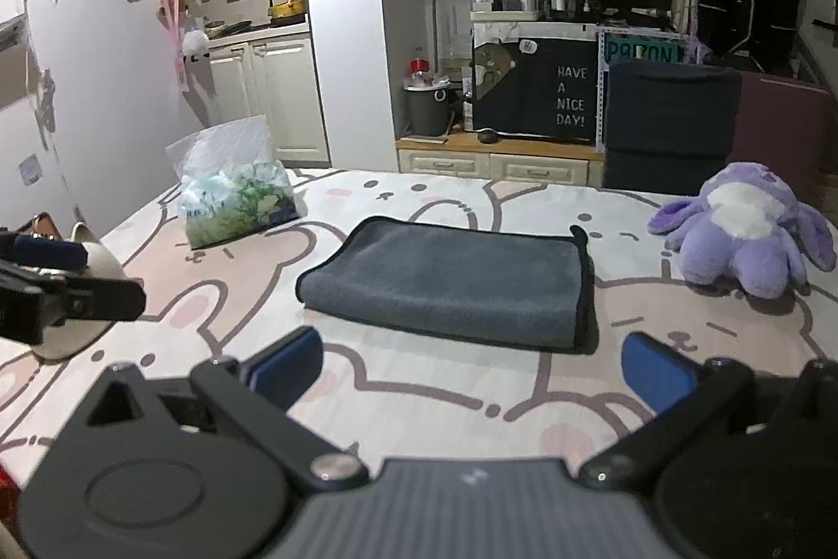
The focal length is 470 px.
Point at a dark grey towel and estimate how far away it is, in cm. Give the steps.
Pixel: (520, 291)
Opposite edges: (320, 265), (592, 291)
Span in pixels = √((592 − 320)² + (291 − 265)²) = 273 px
Actual span ≈ 30.5 cm
Depth = focal length × actual span / span in pixels = 470 × 30.5 / 273 = 52.5 cm
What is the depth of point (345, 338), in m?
0.440
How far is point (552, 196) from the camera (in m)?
0.685
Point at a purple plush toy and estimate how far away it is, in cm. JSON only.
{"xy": [742, 221], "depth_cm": 46.7}
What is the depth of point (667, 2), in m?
2.067
